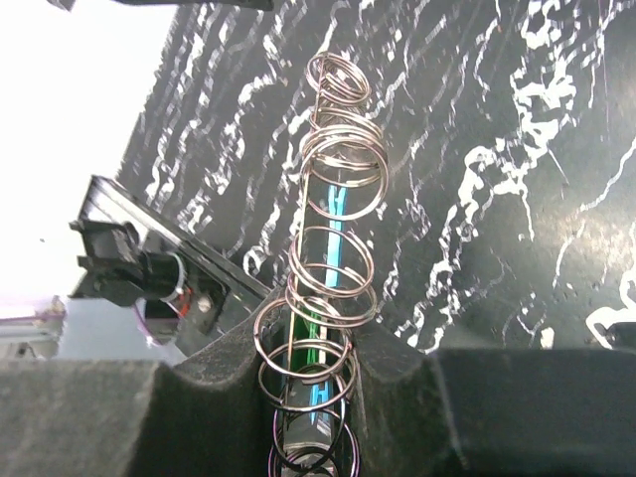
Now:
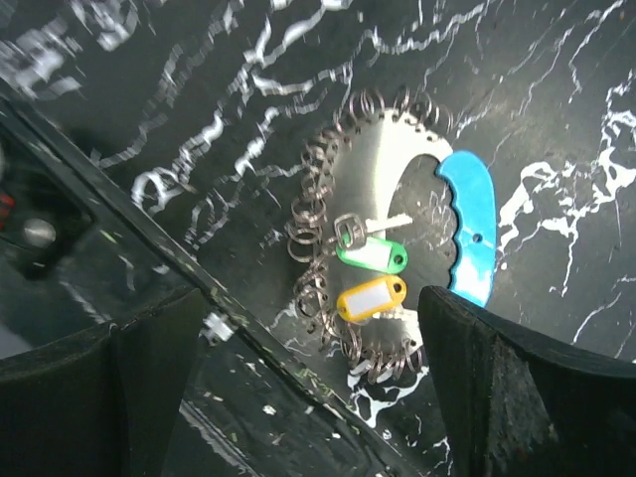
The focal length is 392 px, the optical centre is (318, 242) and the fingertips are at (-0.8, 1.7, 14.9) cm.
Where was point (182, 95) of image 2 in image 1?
[257, 202]
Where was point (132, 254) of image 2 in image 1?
[249, 304]
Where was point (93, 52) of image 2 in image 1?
[215, 198]
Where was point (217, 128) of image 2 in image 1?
[277, 213]
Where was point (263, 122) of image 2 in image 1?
[299, 199]
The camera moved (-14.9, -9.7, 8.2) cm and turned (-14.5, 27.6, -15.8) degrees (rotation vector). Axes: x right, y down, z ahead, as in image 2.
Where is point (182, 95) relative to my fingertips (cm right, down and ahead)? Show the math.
Same point in image 1: (257, 202)
Lens distortion: small
Corrected for the turn = (257, 202) rotated by (14.5, -27.6, 15.8) degrees = (52, 22)
Shift in x = 52 − 182 = -130 px
Pixels from centre = 52 − 318 = -266 px
Depth = (focal length × move right − pixels from centre × move ahead) ÷ shift = (392 × (-14.9) − (-266) × 8.2) ÷ (-130) = (-5840.8 − (-2181.2)) ÷ (-130) = -3659.6 ÷ (-130) = 28.2 cm
Right of the camera = (x − centre x) × depth ÷ focal length = (182 − 318) × 28.2 ÷ 392 = -9.8 cm
Down from the camera = (y − centre y) × depth ÷ focal length = (95 − 242) × 28.2 ÷ 392 = -10.6 cm
From the fingertips = (right, down, depth) − fingertips = (-9.8, -10.6, 28.2) − (-0.8, 1.7, 14.9) = (-9.0, -12.3, 13.3) cm
Between the fingers? no
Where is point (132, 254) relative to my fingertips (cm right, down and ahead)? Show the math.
Same point in image 1: (249, 304)
Lens distortion: small
Corrected for the turn = (249, 304) rotated by (14.5, -27.6, 15.8) degrees = (14, 149)
Shift in x = 14 − 132 = -118 px
Pixels from centre = 14 − 318 = -304 px
Depth = (focal length × move right − pixels from centre × move ahead) ÷ shift = (392 × (-14.9) − (-304) × 8.2) ÷ (-118) = (-5840.8 − (-2492.8)) ÷ (-118) = -3348 ÷ (-118) = 28.4 cm
Right of the camera = (x − centre x) × depth ÷ focal length = (132 − 318) × 28.4 ÷ 392 = -13.5 cm
Down from the camera = (y − centre y) × depth ÷ focal length = (254 − 242) × 28.4 ÷ 392 = 0.9 cm
From the fingertips = (right, down, depth) − fingertips = (-13.5, 0.9, 28.4) − (-0.8, 1.7, 14.9) = (-12.7, -0.8, 13.5) cm
Between the fingers? no
